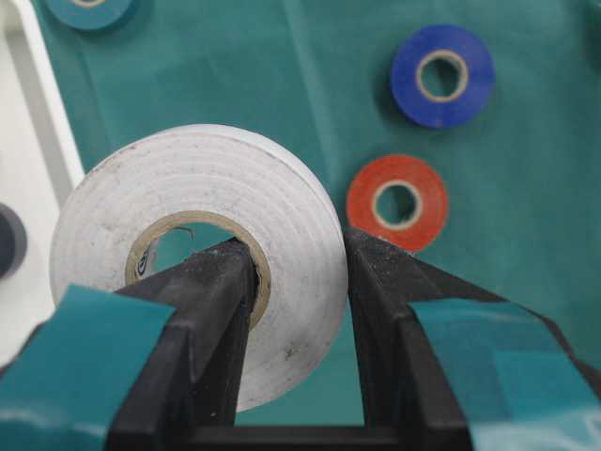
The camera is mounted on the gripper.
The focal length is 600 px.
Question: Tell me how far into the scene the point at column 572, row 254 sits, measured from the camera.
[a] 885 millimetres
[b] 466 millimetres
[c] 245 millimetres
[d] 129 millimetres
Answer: [b] 466 millimetres

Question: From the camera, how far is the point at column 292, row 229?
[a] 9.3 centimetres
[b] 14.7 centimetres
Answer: [b] 14.7 centimetres

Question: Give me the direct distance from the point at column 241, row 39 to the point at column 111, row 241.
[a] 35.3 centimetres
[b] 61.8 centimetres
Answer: [a] 35.3 centimetres

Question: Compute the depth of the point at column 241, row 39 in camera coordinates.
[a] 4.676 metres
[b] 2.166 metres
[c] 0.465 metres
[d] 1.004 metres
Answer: [c] 0.465 metres

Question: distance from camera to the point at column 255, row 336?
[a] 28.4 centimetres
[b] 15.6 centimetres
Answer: [b] 15.6 centimetres

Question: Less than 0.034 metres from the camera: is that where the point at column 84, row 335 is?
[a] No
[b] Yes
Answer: [a] No

